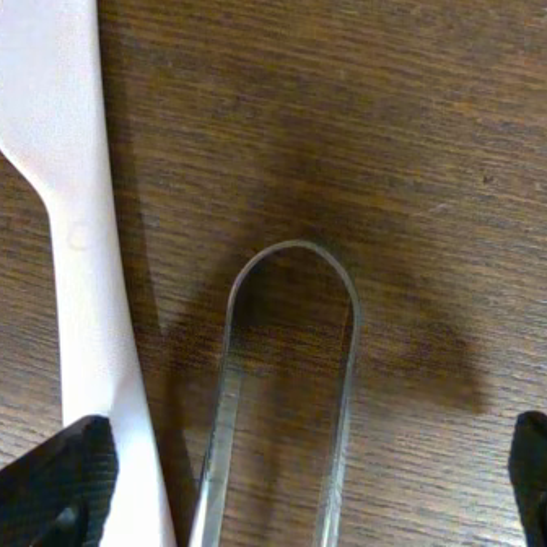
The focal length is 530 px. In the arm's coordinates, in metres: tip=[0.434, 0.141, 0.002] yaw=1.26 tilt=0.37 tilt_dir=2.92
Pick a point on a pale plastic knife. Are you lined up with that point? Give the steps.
Pale plastic knife: pixel (39, 20)
Going straight down, the gripper lands at: (315, 418)
Gap right in the image: about -0.052 m
Gap up in the image: about 0.077 m
Image right, in the arm's axes = (cos(yaw), sin(yaw)) = (cos(1.26), sin(1.26)) = (0.306, 0.952)
Image up, in the arm's axes = (-sin(yaw), cos(yaw)) = (-0.952, 0.306)
Move = gap right * image right + gap up * image up = -0.052 * (0.306, 0.952) + 0.077 * (-0.952, 0.306) = (-0.089, -0.026) m
Target = tip + move = (0.434, 0.141) + (-0.089, -0.026) = (0.345, 0.115) m
Distance to move = sqrt((-0.089)^2 + (-0.026)^2) = 0.093 m
Lined up (within 0.02 m)? 0.093 >= 0.02, so no
